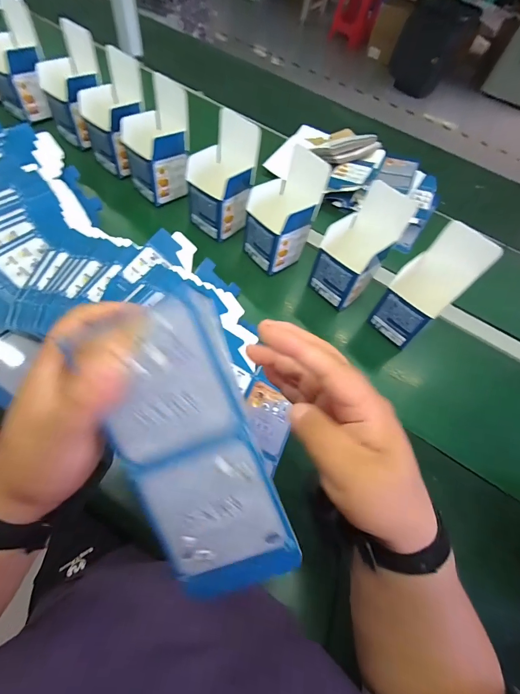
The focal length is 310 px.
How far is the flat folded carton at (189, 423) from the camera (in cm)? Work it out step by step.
Endpoints: (155, 301), (255, 585)
Real size: about 18.1 cm
Size in pixels = sqrt((255 - 155)^2 + (585 - 301)^2) = 301 px
Distance from the camera = focal length * real size / size in pixels = 310 * 18.1 / 301 = 18.6 cm
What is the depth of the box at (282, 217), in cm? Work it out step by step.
Endpoints: (306, 147), (260, 267)
Real size: about 22.1 cm
Size in pixels = sqrt((306 - 260)^2 + (267 - 147)^2) = 129 px
Distance from the camera = focal length * real size / size in pixels = 310 * 22.1 / 129 = 53.1 cm
